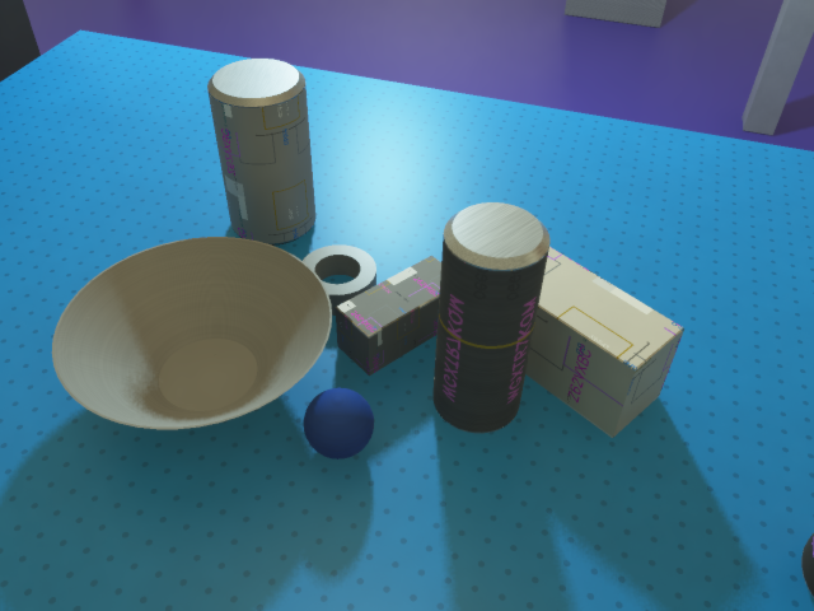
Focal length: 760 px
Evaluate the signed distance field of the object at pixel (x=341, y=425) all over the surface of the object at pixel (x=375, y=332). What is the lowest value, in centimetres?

3 centimetres.

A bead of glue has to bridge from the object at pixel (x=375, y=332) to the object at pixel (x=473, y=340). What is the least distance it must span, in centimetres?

3 centimetres.

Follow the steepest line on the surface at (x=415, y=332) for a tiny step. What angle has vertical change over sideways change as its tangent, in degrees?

90 degrees.

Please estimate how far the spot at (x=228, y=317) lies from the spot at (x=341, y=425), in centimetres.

14 centimetres.

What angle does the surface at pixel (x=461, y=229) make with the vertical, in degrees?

90 degrees.

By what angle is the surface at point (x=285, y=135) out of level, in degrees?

90 degrees.

